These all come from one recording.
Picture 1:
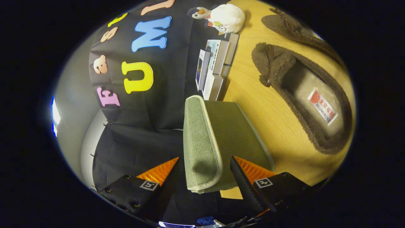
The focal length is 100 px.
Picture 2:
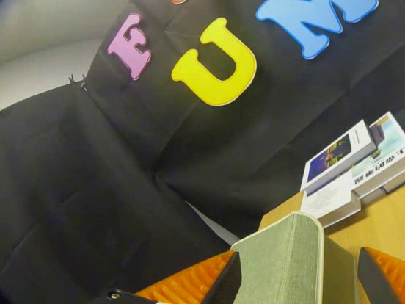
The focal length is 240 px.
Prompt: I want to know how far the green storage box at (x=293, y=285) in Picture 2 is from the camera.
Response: 23.1 cm

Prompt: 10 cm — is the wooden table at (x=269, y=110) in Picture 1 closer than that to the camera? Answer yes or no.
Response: no

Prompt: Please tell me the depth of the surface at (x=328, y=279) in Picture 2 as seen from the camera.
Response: 26.5 cm

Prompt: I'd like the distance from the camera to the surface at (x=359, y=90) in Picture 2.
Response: 66.0 cm

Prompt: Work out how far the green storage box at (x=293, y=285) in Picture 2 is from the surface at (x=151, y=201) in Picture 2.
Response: 95.9 cm

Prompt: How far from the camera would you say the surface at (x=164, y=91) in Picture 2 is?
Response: 106.1 cm

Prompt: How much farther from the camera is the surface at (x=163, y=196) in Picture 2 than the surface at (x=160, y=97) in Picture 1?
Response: 30.1 cm

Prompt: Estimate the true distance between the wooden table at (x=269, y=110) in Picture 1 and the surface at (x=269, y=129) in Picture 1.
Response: 5.3 cm

